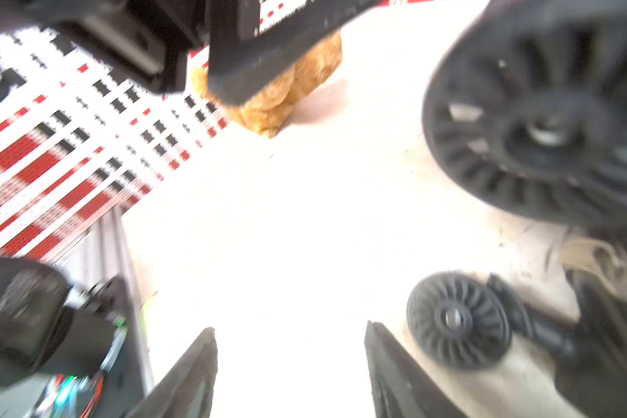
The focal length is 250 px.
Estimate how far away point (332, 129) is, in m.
0.382
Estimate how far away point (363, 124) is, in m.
0.358
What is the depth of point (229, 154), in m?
0.468
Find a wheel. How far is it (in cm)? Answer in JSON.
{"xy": [456, 318], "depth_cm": 16.6}
